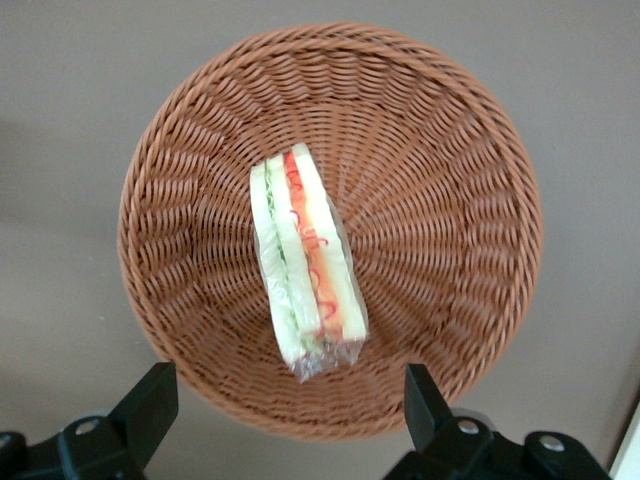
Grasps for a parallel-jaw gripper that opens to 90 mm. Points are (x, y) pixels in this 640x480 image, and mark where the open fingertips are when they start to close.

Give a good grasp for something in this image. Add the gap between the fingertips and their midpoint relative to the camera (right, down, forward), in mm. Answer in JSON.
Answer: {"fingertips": [[245, 308], [374, 254]], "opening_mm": 84, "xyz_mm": [-8, 22, 230]}

